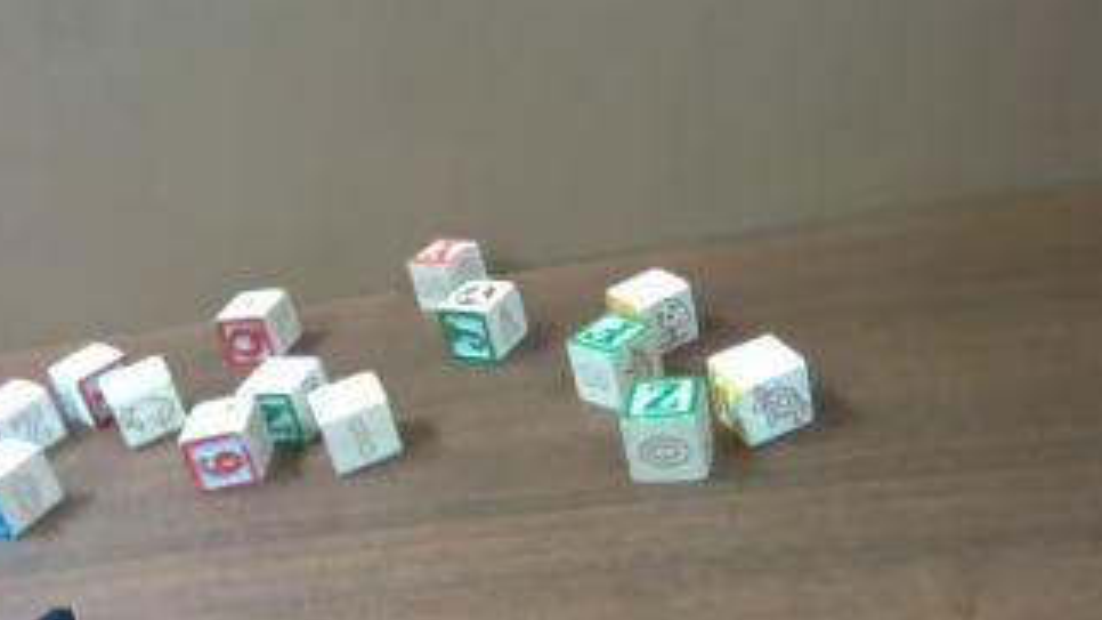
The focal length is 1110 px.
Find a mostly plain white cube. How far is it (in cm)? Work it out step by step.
Location: (354, 416)
Edges: (342, 380), (370, 464)
Size in pixels = √((370 − 342)² + (464 − 380)²) = 89 px
Actual size ≈ 3.9 cm
Distance = focal length × actual size ÷ size in pixels = 1110 × 3.9 ÷ 89 = 48.6 cm
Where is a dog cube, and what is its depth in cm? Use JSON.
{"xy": [5, 491], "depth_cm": 48.3}
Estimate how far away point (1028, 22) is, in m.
0.572
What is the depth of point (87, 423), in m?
0.565
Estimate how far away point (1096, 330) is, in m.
0.472
